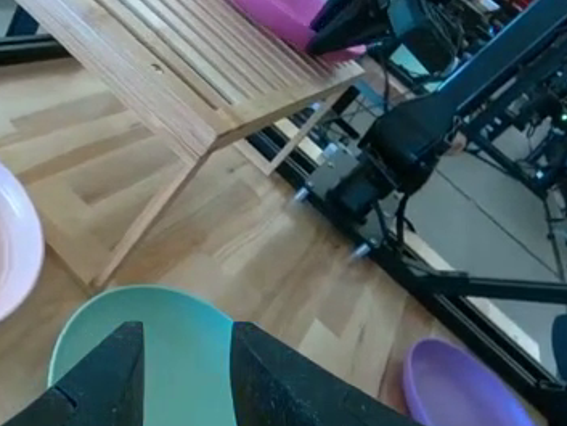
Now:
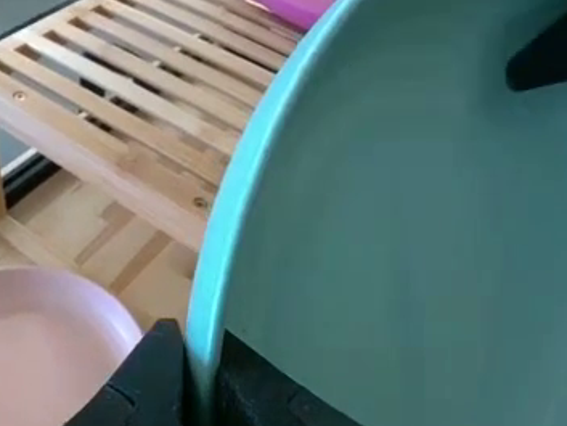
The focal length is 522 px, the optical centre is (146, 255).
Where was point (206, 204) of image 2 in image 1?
[163, 71]
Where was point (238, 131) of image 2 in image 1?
[193, 45]
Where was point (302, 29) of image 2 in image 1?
[255, 21]
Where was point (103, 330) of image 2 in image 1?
out of view
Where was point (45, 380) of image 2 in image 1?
out of view
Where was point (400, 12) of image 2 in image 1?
out of view
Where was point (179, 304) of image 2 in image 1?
[72, 217]
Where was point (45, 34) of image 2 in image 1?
out of view
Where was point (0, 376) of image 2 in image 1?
out of view
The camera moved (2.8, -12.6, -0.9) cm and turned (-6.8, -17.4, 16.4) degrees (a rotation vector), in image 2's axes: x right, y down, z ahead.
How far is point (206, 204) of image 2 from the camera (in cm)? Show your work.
Same point in image 1: (163, 71)
Lens distortion: small
Corrected for the turn = (163, 71) rotated by (6.8, 17.4, -16.4) degrees = (262, -32)
Parallax in y = -32 - 204 = -236 px
Pixels from centre = -32 - 255 = -287 px
Depth = (focal length * move down - pixels from centre * move ahead) / parallax = (522 * (-12.6) - (-287) * (-0.9)) / (-236) = (-6577.2 - 258.3) / (-236) = -6835.5 / (-236) = 29.0 cm
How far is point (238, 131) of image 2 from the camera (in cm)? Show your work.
Same point in image 1: (193, 45)
Lens distortion: small
Corrected for the turn = (193, 45) rotated by (6.8, 17.4, -16.4) degrees = (287, -76)
Parallax in y = -76 - 131 = -207 px
Pixels from centre = -76 - 255 = -331 px
Depth = (focal length * move down - pixels from centre * move ahead) / parallax = (522 * (-12.6) - (-331) * (-0.9)) / (-207) = (-6577.2 - 297.9) / (-207) = -6875.1 / (-207) = 33.2 cm
